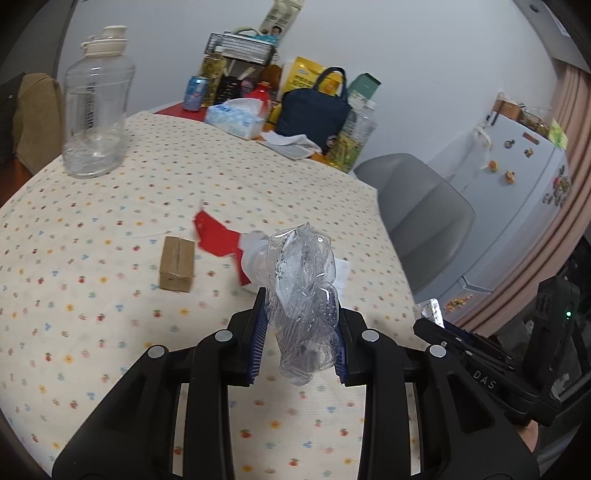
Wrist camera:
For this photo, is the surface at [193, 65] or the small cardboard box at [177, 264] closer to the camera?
small cardboard box at [177, 264]
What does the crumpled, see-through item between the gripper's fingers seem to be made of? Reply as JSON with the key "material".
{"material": "plastic"}
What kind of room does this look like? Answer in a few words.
A home dining area or kitchen
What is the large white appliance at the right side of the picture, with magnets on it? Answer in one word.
Refrigerator
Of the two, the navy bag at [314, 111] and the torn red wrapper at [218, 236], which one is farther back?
navy bag
